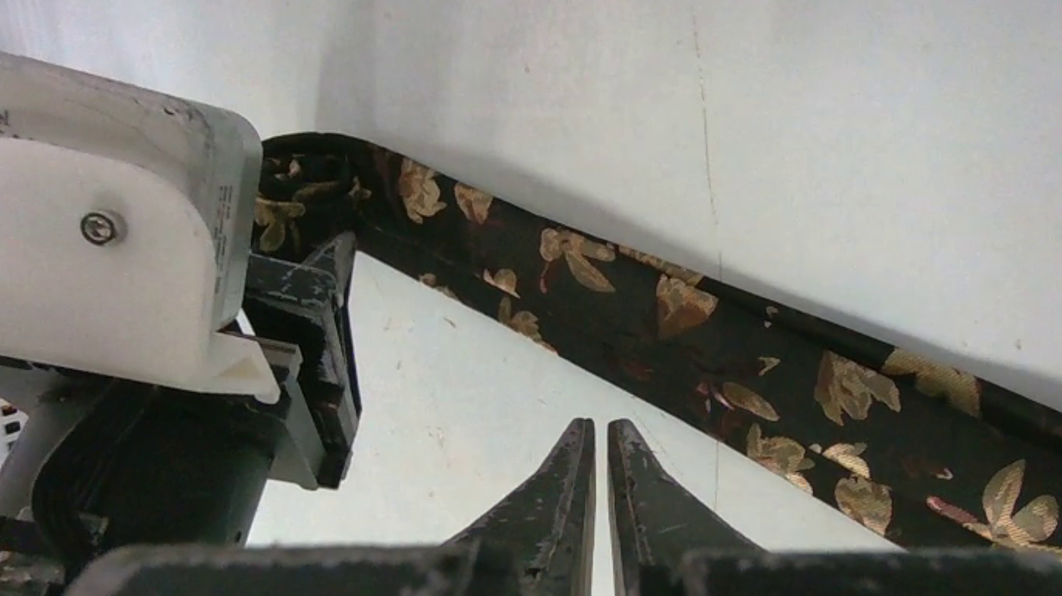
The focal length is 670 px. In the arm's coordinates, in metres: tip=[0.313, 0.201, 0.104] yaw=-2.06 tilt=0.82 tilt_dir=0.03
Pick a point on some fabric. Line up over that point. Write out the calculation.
Fabric: pixel (945, 460)
Where the gripper would land: (718, 362)
Error right in the picture ≈ 0.069 m
Error up in the picture ≈ -0.023 m
Picture right, in the arm's axes = (cos(yaw), sin(yaw)) = (cos(-2.06), sin(-2.06)) = (-0.470, -0.883)
Picture up, in the arm's axes = (-sin(yaw), cos(yaw)) = (0.883, -0.470)
Move = error right × picture right + error up × picture up = 0.069 × (-0.470, -0.883) + (-0.023) × (0.883, -0.470) = (-0.053, -0.050) m
New position = tip + move = (0.313, 0.201) + (-0.053, -0.050) = (0.260, 0.151) m
Length of the move = √((-0.053)² + (-0.050)²) = 0.073 m
Lined up to begin with (within 0.02 m)? 0.073 ≥ 0.02, so no
